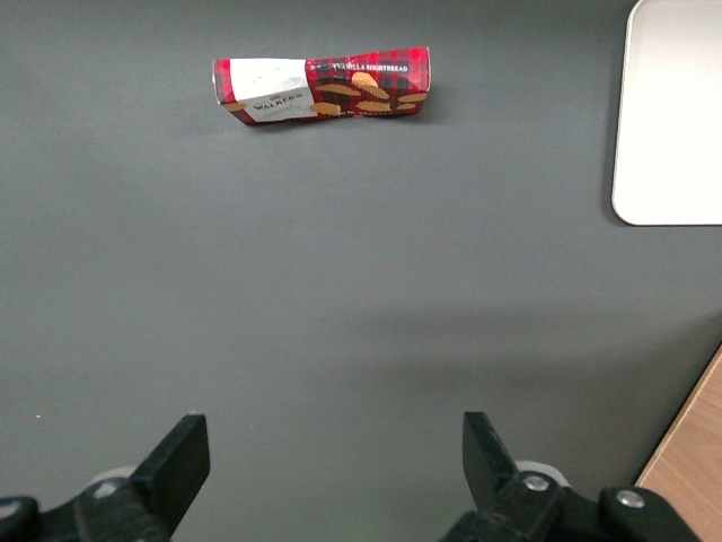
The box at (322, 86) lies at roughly 0.43 m from the camera.
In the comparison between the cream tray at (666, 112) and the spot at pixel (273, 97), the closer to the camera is the spot at pixel (273, 97).
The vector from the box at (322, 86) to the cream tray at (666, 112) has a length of 0.42 m.
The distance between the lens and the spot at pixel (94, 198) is 0.54 m.
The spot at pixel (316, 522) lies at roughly 0.62 m from the camera.
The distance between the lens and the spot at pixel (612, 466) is 0.60 m.
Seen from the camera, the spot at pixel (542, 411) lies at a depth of 0.59 m.
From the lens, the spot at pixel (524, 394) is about 0.58 m away.
